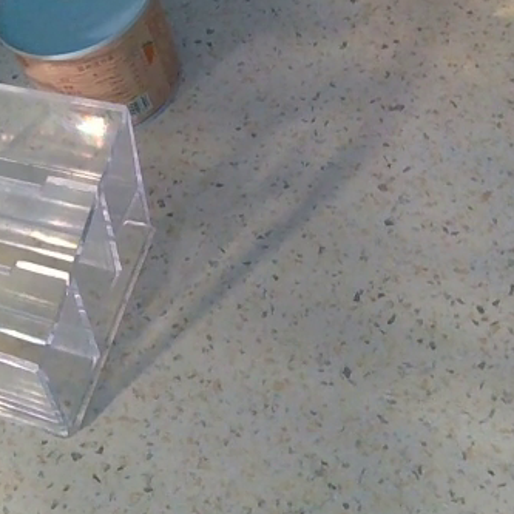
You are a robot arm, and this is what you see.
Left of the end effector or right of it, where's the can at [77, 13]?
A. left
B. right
A
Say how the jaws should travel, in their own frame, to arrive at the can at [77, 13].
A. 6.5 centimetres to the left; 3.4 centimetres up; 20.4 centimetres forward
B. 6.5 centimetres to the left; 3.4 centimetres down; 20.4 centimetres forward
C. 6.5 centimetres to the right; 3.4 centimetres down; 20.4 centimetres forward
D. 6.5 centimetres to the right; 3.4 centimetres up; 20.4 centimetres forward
A
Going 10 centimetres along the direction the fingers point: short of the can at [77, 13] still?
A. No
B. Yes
B
